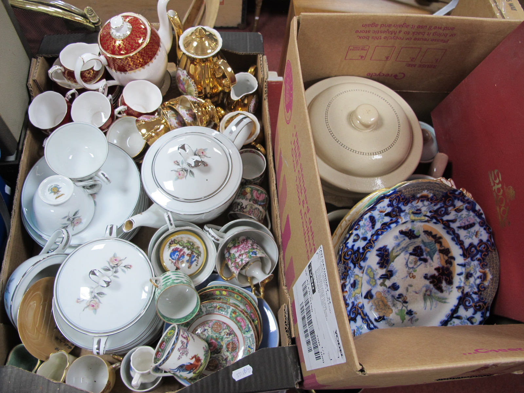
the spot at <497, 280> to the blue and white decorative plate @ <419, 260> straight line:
115 millimetres
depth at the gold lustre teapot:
669 millimetres
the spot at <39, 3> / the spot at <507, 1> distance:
883 millimetres
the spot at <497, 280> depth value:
573 millimetres
